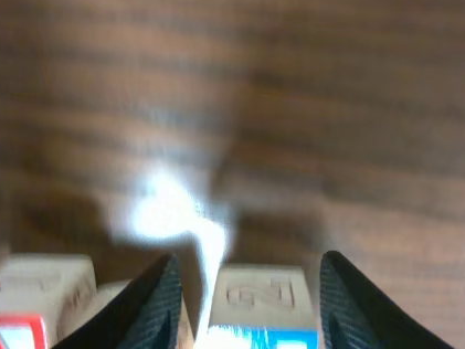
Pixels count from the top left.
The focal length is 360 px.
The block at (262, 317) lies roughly 0.4 inches from the fingertips.
